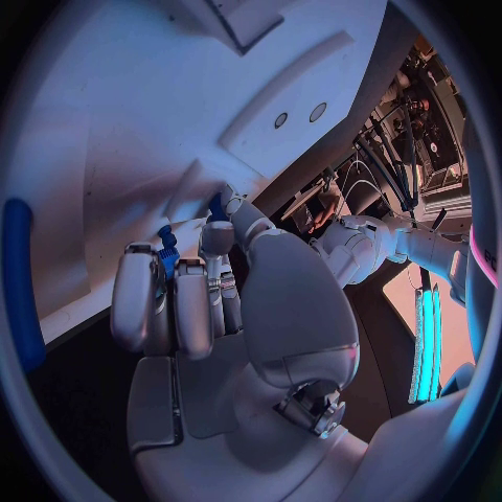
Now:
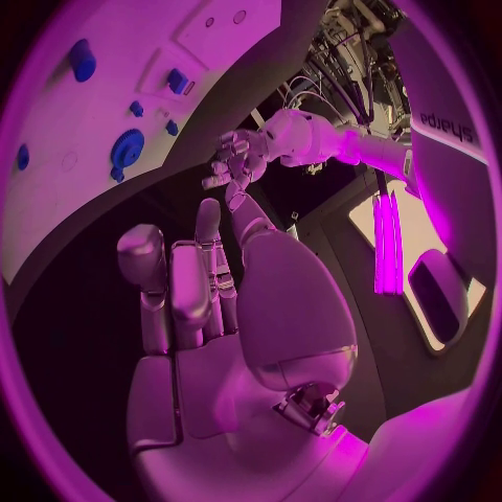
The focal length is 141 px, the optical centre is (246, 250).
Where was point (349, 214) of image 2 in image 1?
[383, 289]
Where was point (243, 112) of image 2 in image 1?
[287, 199]
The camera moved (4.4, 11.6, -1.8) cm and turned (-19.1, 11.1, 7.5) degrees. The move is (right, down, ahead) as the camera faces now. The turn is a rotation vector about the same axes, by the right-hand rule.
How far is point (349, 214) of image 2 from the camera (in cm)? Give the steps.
Match in image 1: (383, 289)
Lens distortion: too large to triangulate
Depth ≈ 188.0 cm
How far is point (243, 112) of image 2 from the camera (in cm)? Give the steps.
Match in image 1: (287, 199)
Lens distortion: too large to triangulate
Depth ≈ 46.6 cm
